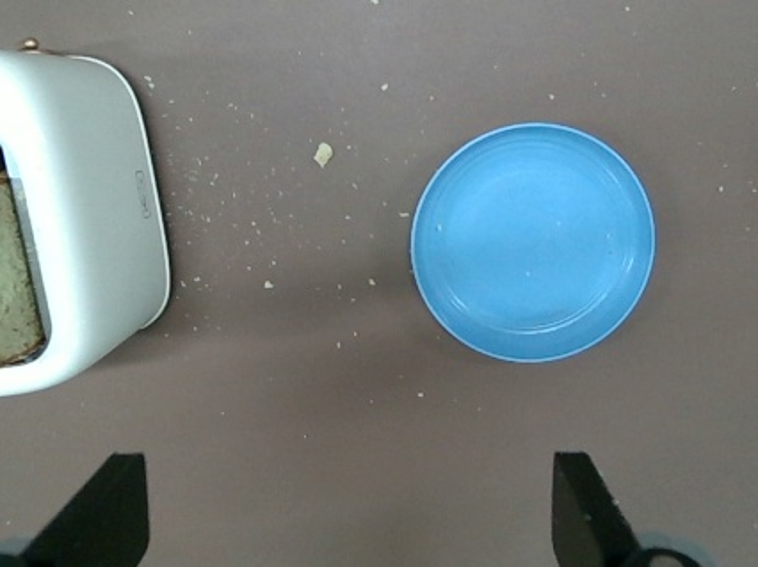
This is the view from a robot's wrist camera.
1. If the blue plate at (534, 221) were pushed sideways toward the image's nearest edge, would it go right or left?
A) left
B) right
B
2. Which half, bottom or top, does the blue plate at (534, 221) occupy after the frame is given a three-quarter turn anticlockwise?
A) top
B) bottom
B
